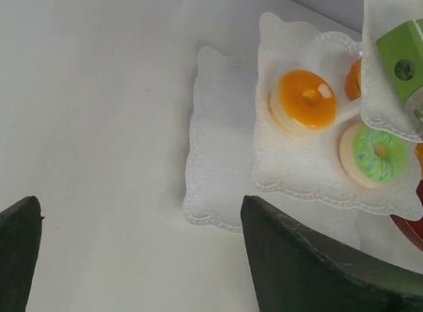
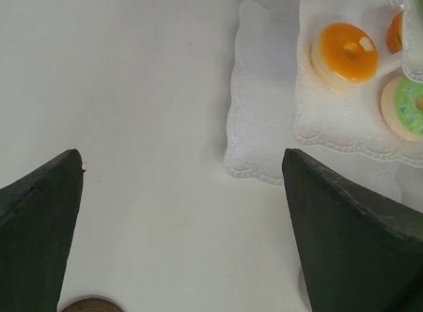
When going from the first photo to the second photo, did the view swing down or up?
Down
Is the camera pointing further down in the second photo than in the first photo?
Yes
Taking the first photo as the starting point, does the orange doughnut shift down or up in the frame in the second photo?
Up
